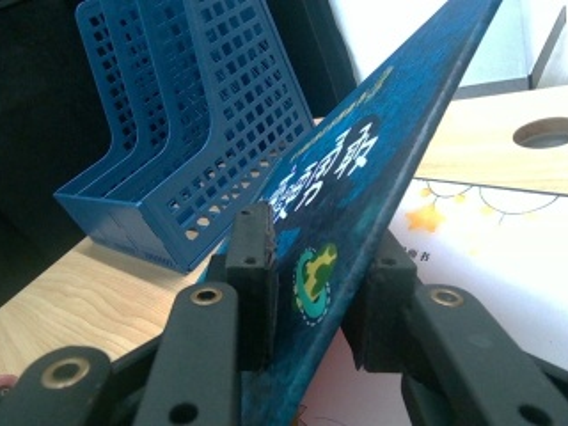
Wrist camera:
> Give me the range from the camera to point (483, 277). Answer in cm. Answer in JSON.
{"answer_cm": 24.5}
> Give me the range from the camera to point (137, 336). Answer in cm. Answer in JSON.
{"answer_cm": 33.5}
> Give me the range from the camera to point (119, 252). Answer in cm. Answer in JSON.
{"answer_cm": 49.2}
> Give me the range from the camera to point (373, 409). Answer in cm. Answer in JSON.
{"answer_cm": 20.7}
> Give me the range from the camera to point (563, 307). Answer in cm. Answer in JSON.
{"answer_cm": 21.0}
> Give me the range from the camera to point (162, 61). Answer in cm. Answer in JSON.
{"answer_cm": 43.1}
